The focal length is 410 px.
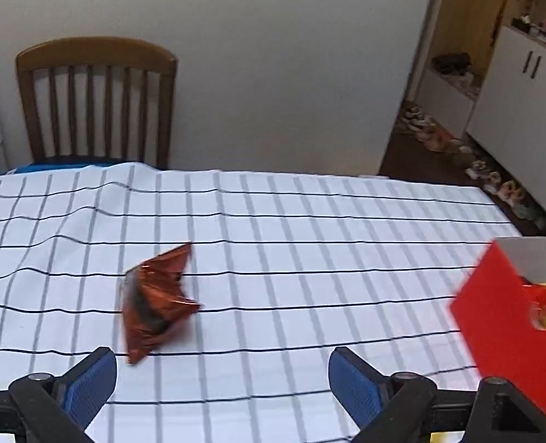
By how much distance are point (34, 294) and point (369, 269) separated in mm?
364

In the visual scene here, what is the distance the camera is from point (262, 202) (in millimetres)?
528

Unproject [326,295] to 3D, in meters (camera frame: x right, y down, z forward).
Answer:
(0.057, 0.076, 0.425)

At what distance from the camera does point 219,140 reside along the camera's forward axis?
1.258 metres

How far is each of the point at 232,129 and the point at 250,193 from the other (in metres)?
0.757

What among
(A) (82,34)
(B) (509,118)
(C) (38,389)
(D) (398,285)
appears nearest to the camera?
(C) (38,389)

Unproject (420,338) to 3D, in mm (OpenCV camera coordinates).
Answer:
(157, 118, 402)

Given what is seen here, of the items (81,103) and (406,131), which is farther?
(406,131)

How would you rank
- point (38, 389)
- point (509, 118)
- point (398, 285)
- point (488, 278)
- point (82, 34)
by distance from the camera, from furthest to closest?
point (509, 118) > point (82, 34) > point (398, 285) > point (488, 278) > point (38, 389)

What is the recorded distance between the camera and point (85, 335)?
1.085 feet

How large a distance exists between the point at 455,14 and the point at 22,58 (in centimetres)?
287.1

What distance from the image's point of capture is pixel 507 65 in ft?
6.774

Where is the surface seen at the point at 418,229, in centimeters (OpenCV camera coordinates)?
(20.3, 0.8, 55.0)

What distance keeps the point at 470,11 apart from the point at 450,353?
3.085 meters

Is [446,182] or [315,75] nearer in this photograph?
[315,75]

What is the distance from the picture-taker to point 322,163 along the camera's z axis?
1.426m

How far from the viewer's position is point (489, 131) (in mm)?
2307

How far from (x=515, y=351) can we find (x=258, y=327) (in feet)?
0.830

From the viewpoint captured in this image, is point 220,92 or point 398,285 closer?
point 398,285

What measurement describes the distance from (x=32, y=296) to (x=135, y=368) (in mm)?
132

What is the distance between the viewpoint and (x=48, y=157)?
1.088 metres

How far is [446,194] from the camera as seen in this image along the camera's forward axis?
642 millimetres

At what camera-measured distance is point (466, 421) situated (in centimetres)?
8.5
